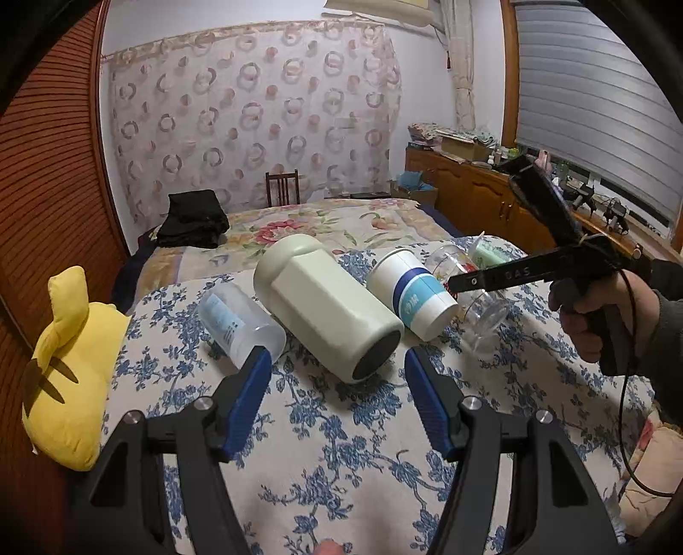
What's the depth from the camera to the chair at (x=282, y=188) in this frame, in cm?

Somewhere near 188.0 cm.

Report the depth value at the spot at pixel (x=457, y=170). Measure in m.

Looks like 1.555 m.

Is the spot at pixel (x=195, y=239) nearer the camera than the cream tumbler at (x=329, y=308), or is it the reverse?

That's the cream tumbler at (x=329, y=308).

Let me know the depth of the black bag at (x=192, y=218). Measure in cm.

I'd estimate 96.0 cm.

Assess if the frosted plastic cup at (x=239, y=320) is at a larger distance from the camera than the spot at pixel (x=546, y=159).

Nope.

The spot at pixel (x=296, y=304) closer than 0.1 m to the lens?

Nope.

